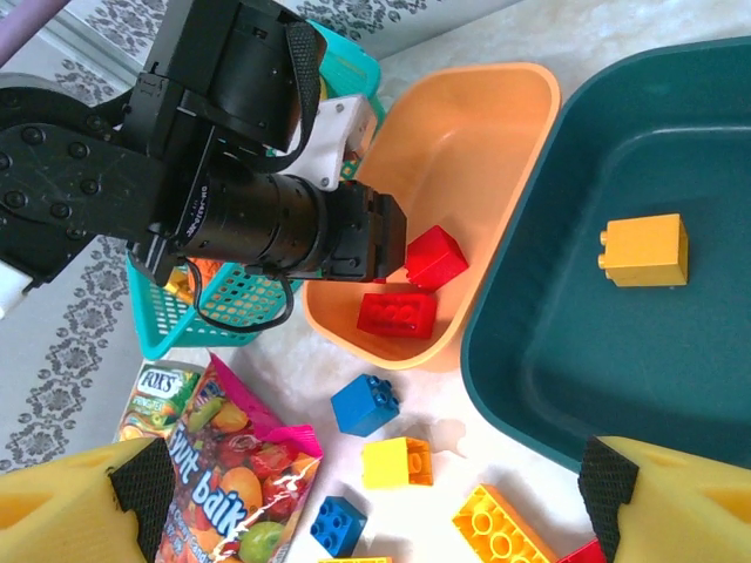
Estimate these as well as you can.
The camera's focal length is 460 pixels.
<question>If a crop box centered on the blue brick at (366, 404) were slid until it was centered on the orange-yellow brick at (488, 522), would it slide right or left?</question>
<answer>right</answer>
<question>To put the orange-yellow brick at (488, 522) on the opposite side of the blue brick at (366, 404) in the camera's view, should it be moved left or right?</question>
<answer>left</answer>
